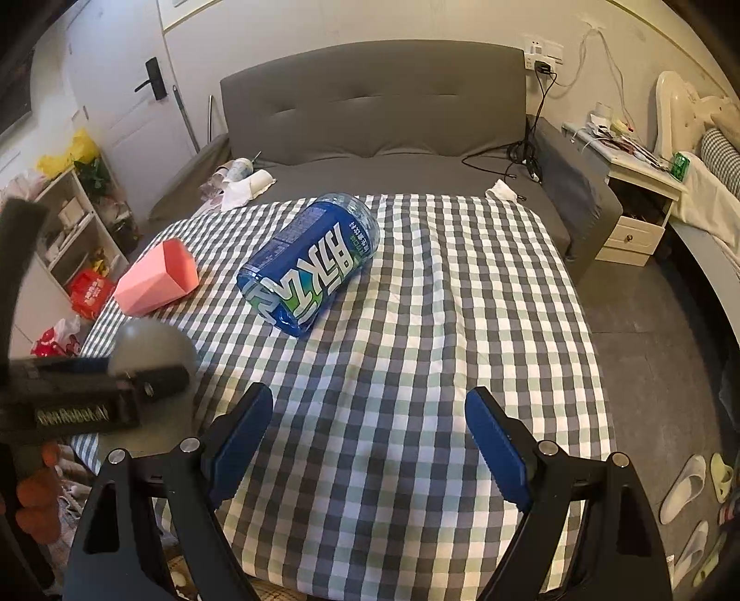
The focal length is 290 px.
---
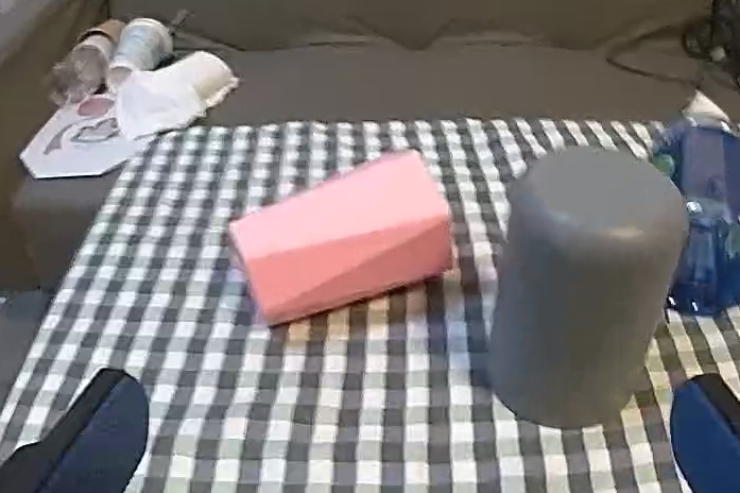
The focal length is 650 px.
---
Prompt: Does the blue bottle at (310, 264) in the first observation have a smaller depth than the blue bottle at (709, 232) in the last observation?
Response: Yes.

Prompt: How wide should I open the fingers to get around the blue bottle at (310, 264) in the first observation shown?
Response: Approximately 6.1 centimetres.

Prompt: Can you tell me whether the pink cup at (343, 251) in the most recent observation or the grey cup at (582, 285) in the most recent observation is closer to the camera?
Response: The grey cup.

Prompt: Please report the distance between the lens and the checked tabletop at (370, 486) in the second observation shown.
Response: Approximately 23.3 centimetres.

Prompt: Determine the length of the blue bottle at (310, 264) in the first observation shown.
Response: Approximately 12.4 centimetres.

